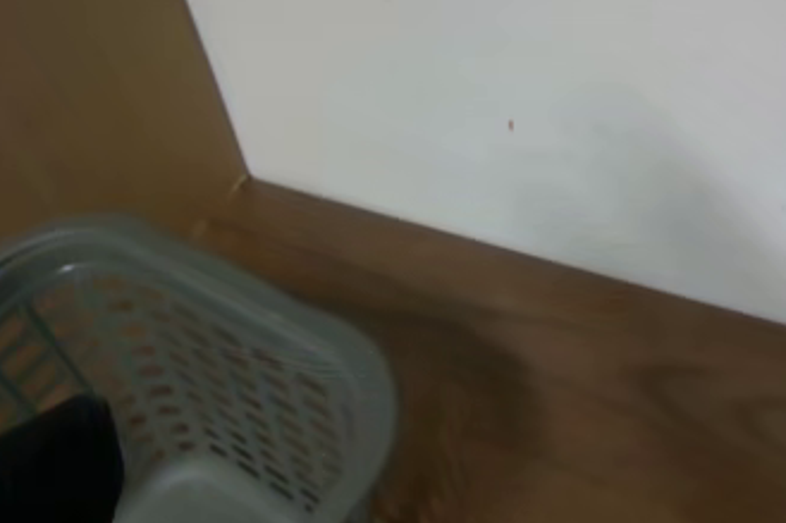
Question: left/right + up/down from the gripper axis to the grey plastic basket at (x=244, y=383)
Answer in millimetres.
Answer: left by 154 millimetres, then down by 275 millimetres

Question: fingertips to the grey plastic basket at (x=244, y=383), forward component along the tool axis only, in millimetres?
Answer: approx. 318 millimetres

